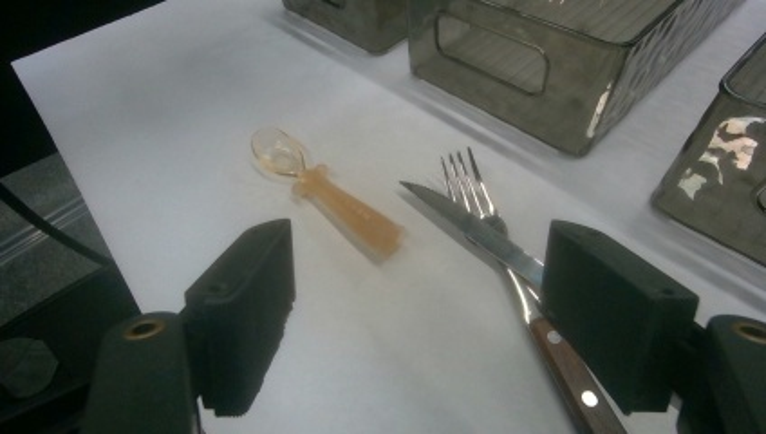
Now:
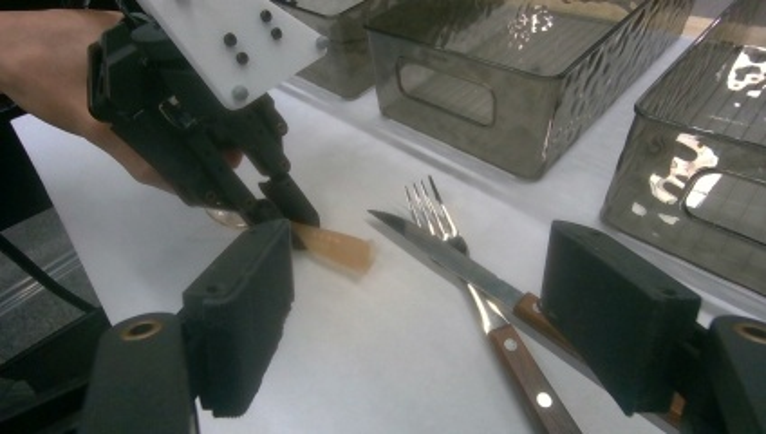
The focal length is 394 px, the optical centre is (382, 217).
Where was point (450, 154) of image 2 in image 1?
[487, 123]
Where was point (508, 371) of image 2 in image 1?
[550, 364]
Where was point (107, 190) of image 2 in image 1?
[118, 145]
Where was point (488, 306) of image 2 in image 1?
[529, 293]
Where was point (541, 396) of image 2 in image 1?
[586, 395]
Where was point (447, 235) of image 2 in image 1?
[484, 213]
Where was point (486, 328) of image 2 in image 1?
[527, 317]
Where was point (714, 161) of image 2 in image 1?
out of view
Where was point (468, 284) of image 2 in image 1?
[508, 269]
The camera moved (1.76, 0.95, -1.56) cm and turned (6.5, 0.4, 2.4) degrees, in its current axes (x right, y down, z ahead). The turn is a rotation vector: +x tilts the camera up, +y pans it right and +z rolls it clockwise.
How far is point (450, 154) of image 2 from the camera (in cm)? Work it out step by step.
Same point in image 1: (487, 123)
Lens distortion: small
Corrected for the turn = (487, 123) rotated by (-6.5, -0.4, -2.4) degrees = (479, 165)
Parallax in x = 479 - 450 = 29 px
Pixels from centre = 479 - 382 = 97 px
Depth = (focal length * move right - pixels from centre * move ahead) / parallax = (394 * 1.76 - 97 * (-1.56)) / 29 = (693.44 - (-151.32)) / 29 = 844.76 / 29 = 29.1 cm
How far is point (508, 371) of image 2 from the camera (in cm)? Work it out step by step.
Same point in image 1: (550, 364)
Lens distortion: small
Corrected for the turn = (550, 364) rotated by (-6.5, -0.4, -2.4) degrees = (562, 409)
Parallax in x = 562 - 508 = 54 px
Pixels from centre = 562 - 382 = 180 px
Depth = (focal length * move right - pixels from centre * move ahead) / parallax = (394 * 1.76 - 180 * (-1.56)) / 54 = (693.44 - (-280.8)) / 54 = 974.24 / 54 = 18.0 cm
